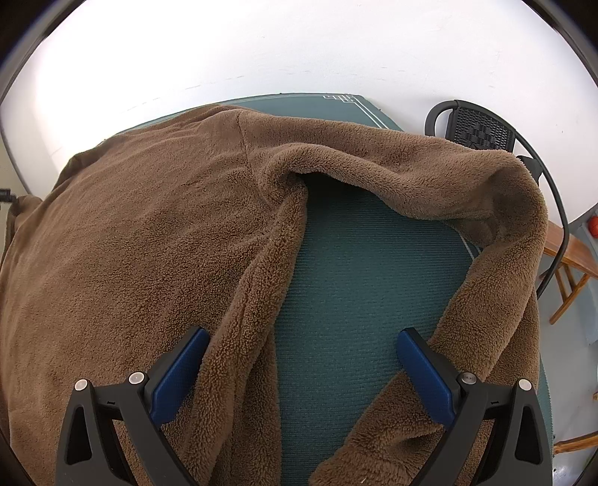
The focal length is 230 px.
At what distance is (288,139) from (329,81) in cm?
42.3

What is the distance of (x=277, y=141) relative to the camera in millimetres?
188

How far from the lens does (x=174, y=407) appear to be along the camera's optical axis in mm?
64

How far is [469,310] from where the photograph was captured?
0.292ft

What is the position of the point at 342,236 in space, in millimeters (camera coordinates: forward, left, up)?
(152, -28, 16)

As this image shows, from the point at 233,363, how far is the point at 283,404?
32mm

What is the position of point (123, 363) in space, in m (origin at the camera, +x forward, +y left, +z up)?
(0.089, 0.098, -0.057)

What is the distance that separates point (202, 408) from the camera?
7.2 centimetres

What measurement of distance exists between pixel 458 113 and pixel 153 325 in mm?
758

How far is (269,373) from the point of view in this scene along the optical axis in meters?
0.096

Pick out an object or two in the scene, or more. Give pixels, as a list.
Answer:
- black mesh chair (482, 130)

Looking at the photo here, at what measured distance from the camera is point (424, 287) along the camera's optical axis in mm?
128

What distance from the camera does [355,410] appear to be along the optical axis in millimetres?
89

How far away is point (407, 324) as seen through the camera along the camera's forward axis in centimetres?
11.4

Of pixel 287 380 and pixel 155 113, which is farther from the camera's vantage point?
pixel 155 113

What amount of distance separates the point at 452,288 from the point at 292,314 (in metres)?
0.103

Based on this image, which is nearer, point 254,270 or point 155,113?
point 254,270
